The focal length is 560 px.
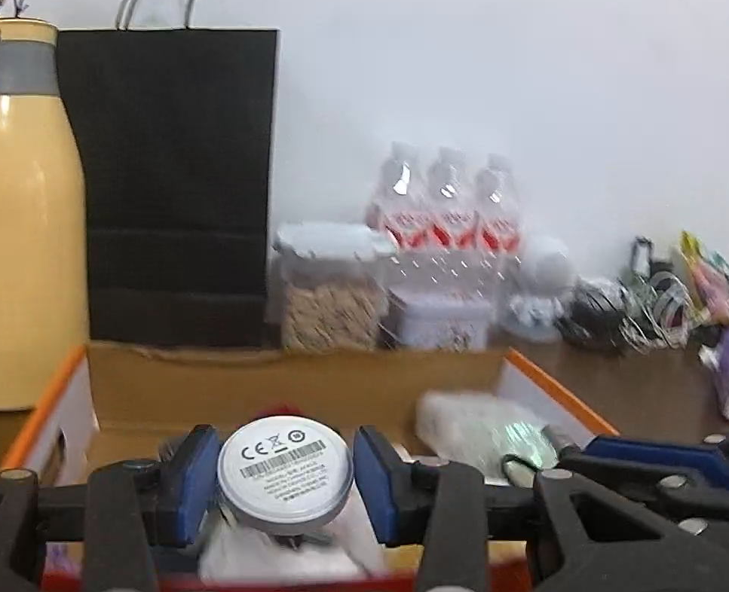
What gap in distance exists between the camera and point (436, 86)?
2.152 ft

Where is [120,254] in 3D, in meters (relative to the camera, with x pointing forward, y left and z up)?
(0.510, 0.236, 0.041)

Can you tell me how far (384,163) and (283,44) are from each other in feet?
0.61

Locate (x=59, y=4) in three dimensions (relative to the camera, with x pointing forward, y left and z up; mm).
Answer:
(514, 338, 340)

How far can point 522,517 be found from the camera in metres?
0.10

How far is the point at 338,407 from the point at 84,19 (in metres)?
0.51

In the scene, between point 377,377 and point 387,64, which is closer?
point 377,377

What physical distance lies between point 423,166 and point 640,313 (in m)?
0.38

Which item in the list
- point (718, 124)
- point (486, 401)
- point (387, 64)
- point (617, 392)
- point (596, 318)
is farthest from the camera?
point (718, 124)

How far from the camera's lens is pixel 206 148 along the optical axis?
504mm

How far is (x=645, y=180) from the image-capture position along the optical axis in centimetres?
76.9

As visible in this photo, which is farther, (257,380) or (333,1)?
(333,1)

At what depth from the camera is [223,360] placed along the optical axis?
382mm

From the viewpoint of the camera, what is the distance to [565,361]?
640 millimetres

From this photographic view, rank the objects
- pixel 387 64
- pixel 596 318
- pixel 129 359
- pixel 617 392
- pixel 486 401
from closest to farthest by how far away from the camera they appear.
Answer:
1. pixel 129 359
2. pixel 486 401
3. pixel 617 392
4. pixel 387 64
5. pixel 596 318

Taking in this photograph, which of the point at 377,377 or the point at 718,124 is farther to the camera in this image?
the point at 718,124

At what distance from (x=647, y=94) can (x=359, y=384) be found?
2.143 ft

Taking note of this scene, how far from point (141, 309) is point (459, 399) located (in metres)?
0.32

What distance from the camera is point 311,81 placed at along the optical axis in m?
0.62

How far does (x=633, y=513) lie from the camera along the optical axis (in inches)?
3.34

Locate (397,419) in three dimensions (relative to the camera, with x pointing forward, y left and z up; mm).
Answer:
(429, -27, -95)

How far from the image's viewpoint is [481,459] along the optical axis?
0.29 meters

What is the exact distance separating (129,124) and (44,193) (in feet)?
0.48
